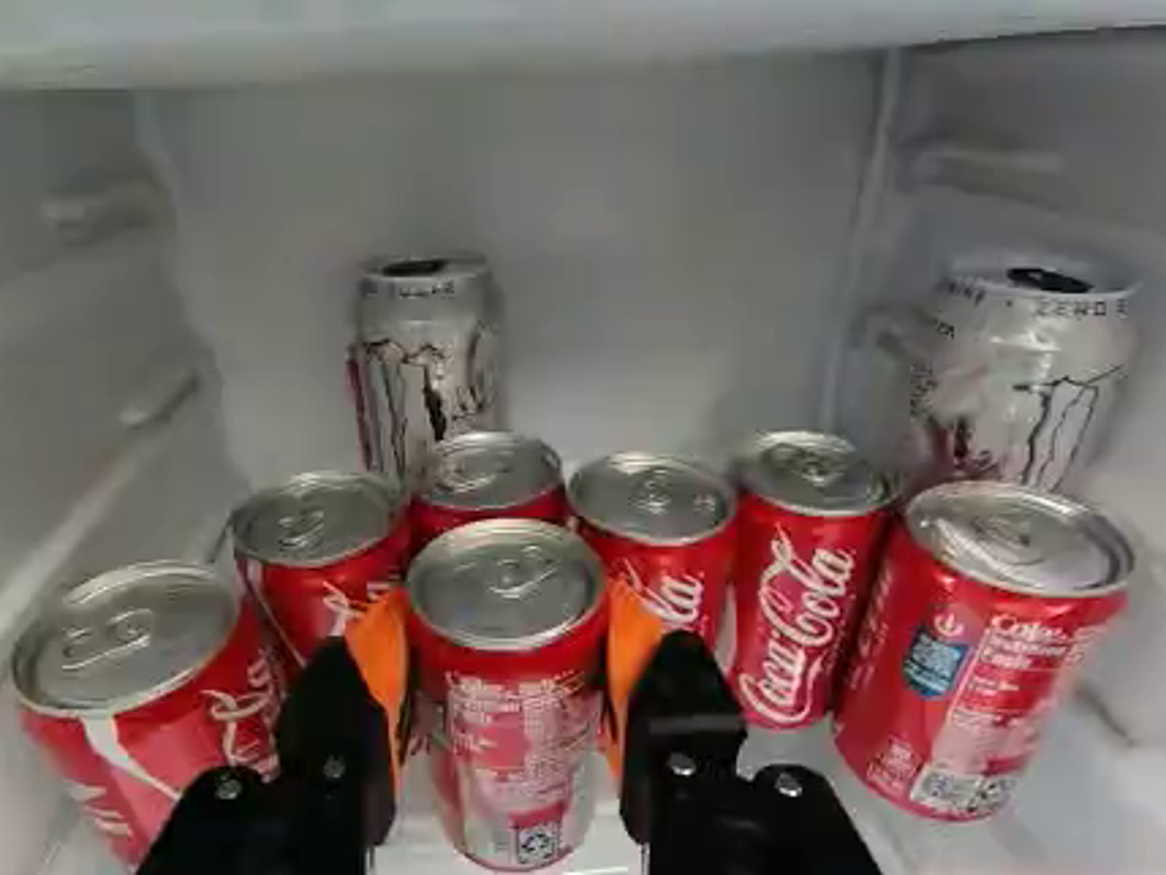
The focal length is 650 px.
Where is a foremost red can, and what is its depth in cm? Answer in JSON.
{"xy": [1004, 580], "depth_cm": 17.0}
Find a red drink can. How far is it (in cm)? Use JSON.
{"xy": [816, 498], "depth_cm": 20.5}
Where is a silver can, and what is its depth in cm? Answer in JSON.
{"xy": [425, 351], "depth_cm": 26.2}
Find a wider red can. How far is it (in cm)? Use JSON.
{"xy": [322, 542], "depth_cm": 19.3}
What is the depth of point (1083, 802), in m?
0.223
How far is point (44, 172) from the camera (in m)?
0.239
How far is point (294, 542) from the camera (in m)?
0.193
